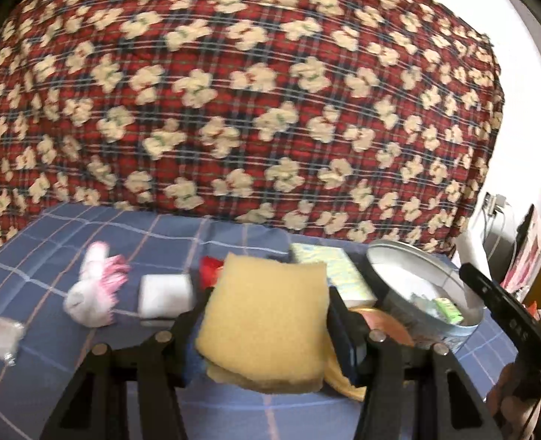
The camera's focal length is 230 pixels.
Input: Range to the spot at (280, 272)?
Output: Somewhere near 11.6 centimetres.
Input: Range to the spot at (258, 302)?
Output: Somewhere near 10.0 centimetres.
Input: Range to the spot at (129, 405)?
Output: Somewhere near 11.0 centimetres.
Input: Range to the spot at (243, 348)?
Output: Somewhere near 8.2 centimetres.
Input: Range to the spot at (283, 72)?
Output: Somewhere near 34.8 centimetres.
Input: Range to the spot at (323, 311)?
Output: Somewhere near 10.0 centimetres.
